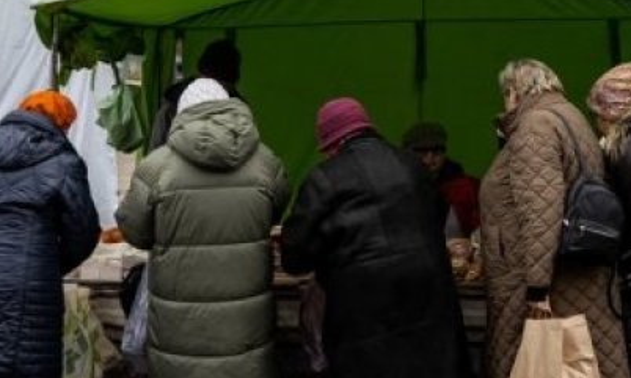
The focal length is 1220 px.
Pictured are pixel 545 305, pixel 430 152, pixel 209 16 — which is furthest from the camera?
pixel 209 16

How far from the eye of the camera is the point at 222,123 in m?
4.36

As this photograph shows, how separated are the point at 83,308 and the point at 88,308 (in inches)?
0.8

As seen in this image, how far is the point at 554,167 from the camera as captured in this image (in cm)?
414

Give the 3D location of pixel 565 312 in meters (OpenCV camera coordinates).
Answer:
(0.88, 0.43, 4.23)

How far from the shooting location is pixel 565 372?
410 cm

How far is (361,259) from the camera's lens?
4.20 meters

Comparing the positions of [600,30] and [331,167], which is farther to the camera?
[600,30]

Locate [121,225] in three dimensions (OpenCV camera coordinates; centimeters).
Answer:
(-69, 13, 445)

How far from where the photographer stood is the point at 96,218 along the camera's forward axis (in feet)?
15.4

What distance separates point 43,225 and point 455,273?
5.89 feet

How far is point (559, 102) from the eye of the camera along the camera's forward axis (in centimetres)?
428

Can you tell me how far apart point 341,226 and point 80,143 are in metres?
4.32

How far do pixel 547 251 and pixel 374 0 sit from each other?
12.2 feet

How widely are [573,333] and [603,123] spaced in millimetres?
840

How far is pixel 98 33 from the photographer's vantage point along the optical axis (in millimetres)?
6222

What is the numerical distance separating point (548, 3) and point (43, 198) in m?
3.88

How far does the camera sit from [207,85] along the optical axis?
15.7 ft

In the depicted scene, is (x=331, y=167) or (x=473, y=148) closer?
(x=331, y=167)

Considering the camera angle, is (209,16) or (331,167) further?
(209,16)

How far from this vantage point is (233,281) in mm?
4351

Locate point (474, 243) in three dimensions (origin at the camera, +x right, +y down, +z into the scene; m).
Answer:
(0.74, 0.25, 5.59)

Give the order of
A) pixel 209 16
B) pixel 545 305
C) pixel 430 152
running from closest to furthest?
pixel 545 305
pixel 430 152
pixel 209 16
